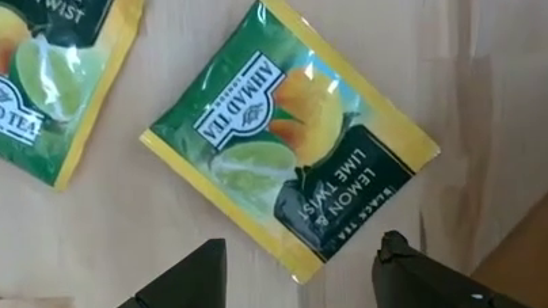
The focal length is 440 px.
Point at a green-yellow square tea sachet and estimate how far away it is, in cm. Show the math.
Pixel: (282, 135)
Edge pixels: (207, 66), (370, 213)
Apparent size = √((370 − 207)² + (213 − 66)²) = 219 px
True size ≈ 7.3 cm
Distance = focal length × true size / apparent size = 440 × 7.3 / 219 = 14.7 cm
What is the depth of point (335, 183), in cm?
14.8
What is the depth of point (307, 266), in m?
0.156
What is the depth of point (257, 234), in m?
0.155
